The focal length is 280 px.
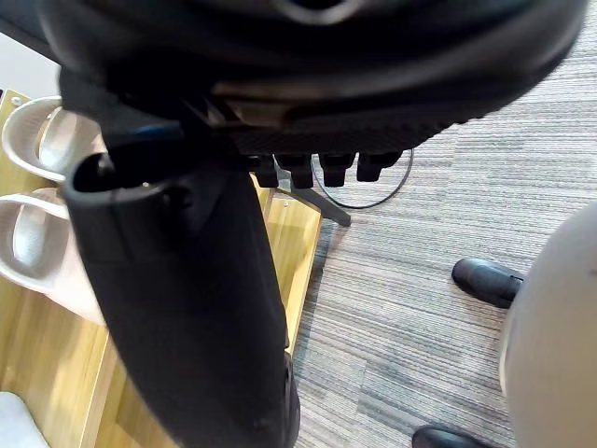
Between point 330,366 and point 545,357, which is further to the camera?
point 330,366

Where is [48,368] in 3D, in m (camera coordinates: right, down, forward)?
(-0.272, 0.149, 0.295)

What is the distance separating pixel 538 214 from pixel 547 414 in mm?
409

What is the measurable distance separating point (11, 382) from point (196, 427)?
17.85 inches

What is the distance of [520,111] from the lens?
52.5 centimetres

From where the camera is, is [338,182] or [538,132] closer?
[338,182]

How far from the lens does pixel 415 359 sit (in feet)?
1.738

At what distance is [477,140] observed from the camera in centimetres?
55.1

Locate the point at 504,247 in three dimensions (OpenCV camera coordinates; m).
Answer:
(0.356, 0.034, 0.499)

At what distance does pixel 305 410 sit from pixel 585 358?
565 millimetres

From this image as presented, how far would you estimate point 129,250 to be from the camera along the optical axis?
4.5 cm

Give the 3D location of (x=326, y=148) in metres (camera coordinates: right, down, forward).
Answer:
(0.005, -0.019, 0.066)

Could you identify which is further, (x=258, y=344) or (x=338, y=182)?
(x=338, y=182)

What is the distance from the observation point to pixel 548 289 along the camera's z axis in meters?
0.207

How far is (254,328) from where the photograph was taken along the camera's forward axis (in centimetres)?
6.1

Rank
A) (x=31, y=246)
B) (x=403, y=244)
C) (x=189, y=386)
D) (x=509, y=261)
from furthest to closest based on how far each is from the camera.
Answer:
1. (x=403, y=244)
2. (x=509, y=261)
3. (x=31, y=246)
4. (x=189, y=386)

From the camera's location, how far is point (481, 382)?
476mm

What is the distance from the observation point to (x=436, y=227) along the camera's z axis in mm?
557

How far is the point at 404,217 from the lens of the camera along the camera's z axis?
0.590m

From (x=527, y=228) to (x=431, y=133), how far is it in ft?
1.832

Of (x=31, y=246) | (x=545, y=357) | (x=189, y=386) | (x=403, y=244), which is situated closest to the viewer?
(x=189, y=386)

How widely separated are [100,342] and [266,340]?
0.274 meters

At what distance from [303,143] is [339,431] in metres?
0.667
